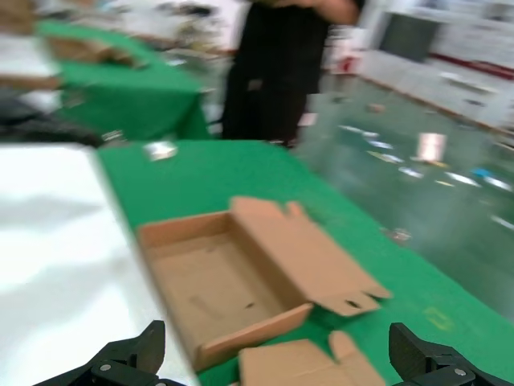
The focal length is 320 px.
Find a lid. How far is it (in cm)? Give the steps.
Position in the image: (324, 271)
Edge pixels: (246, 197), (365, 311)
Apparent span = sqrt((365 - 246)**2 + (311 - 197)**2) = 165 px
Real span ~ 32.2 cm
Depth = focal length * real span / apparent span = 320 * 32.2 / 165 = 62.4 cm
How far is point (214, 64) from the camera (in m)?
5.666
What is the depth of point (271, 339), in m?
0.453
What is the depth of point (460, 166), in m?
4.044
